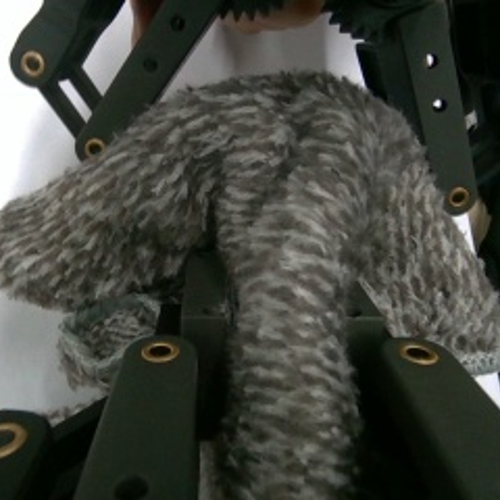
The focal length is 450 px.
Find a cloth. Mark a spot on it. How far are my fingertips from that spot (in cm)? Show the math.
Where the fingertips would meet: pixel (259, 280), depth ≈ 11.4 cm
Cloth: pixel (280, 303), depth ≈ 7.3 cm
Forward = object depth - fingertip depth = 7.3 - 11.4 = -4.1 cm
Right of the fingertips ≈ 0.0 cm
Down from the fingertips ≈ 0.1 cm
Straight-line distance = √(forward² + right² + down²) = √((-4.1)² + 0.0² + 0.1²) = 4.1 cm
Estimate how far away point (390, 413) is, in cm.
6.8
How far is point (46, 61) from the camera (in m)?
0.103
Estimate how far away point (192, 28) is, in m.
0.099
